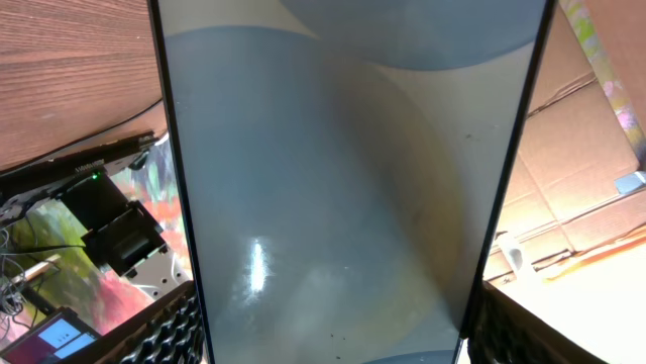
Does the camera see point (144, 193) from a shorter distance than point (380, 188)?
No.
Depth estimate for point (91, 75), please. A rough figure will do.
Roughly 290mm.
Would point (500, 67) be more than 100mm from the camera in this shot?
No.
Measure point (65, 316) to point (380, 188), straight line. A rough figure will do.
Roughly 1568mm.
Distance from point (144, 193) to point (500, 67)? A rough figure will do.
Roughly 1284mm.
